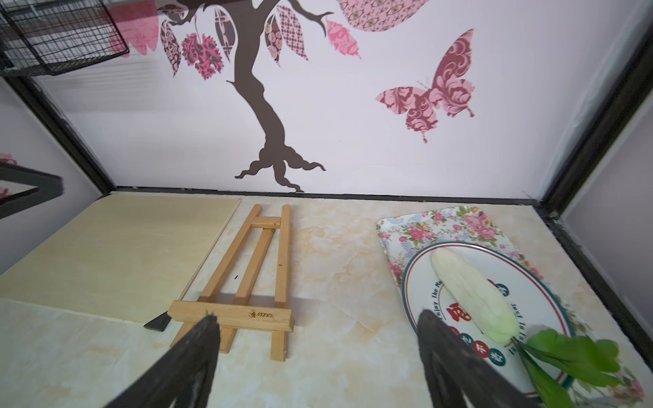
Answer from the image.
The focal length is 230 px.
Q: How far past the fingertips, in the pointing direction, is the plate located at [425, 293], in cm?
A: 19.4
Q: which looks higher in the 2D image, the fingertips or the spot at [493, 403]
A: The fingertips.
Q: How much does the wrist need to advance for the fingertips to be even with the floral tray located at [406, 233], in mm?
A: 318
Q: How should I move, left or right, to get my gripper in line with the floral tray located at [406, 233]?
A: right
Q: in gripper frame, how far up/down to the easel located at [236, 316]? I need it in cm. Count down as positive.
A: 20.4
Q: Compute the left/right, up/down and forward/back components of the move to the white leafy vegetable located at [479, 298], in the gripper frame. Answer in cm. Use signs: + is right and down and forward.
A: 21.3, 16.2, 15.5
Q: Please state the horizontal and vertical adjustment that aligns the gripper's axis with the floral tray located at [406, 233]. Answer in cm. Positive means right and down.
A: 17.4, 17.8
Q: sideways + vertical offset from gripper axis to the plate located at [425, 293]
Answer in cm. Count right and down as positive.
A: 16.4, 19.8
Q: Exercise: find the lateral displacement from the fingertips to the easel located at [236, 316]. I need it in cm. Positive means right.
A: -11.9
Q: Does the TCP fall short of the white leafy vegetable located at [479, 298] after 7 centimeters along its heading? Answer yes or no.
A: Yes.
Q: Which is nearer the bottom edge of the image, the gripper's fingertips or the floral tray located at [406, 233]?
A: The gripper's fingertips.
